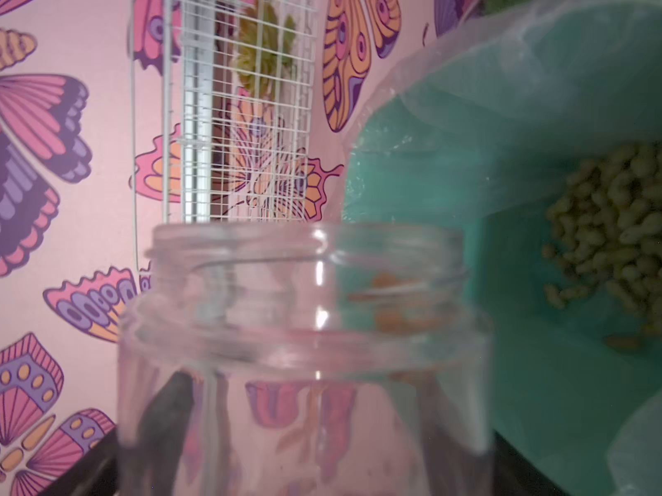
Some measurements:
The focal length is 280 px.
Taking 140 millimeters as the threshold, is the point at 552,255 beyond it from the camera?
Yes.

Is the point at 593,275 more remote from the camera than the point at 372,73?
No.

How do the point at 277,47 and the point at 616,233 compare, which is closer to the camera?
The point at 616,233.

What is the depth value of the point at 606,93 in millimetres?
~150 millimeters.

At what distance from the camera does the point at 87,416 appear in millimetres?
~312 millimeters.

